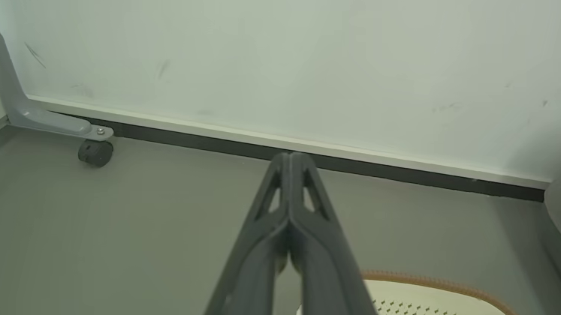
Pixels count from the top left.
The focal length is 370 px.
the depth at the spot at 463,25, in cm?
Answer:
Depth: 61.4 cm.
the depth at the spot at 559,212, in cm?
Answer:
Depth: 63.2 cm.
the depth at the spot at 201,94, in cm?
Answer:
Depth: 72.9 cm.
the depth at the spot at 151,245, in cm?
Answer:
Depth: 61.7 cm.
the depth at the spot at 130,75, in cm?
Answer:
Depth: 71.6 cm.
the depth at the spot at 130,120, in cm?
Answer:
Depth: 75.8 cm.
